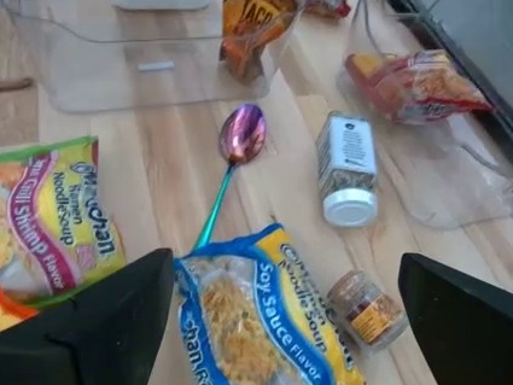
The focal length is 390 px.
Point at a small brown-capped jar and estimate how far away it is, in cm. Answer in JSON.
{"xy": [371, 315], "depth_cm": 27.9}
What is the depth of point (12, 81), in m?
0.387
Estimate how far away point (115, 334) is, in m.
0.071
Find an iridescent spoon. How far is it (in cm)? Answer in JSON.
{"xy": [243, 133], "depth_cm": 37.0}
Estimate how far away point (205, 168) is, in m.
0.370
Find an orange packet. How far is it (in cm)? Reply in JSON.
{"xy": [258, 1], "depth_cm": 37.0}
